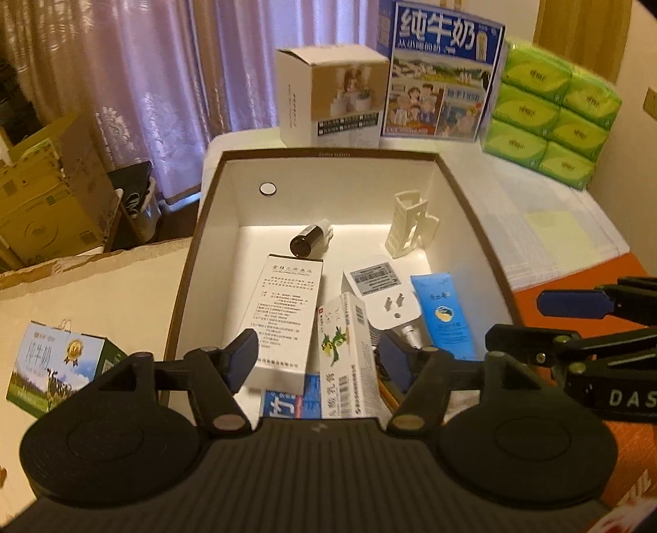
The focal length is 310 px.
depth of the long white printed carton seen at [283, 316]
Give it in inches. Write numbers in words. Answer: ten inches
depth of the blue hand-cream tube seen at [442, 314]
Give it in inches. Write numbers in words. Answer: eleven inches
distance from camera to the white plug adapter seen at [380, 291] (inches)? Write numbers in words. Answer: twelve inches
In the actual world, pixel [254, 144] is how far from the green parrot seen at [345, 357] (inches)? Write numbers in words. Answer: eighteen inches
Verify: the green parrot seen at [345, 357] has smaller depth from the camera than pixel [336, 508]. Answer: no
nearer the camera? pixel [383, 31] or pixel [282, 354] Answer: pixel [282, 354]
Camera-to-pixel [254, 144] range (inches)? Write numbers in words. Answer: twenty-one inches
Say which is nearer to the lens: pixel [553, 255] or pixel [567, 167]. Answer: pixel [553, 255]
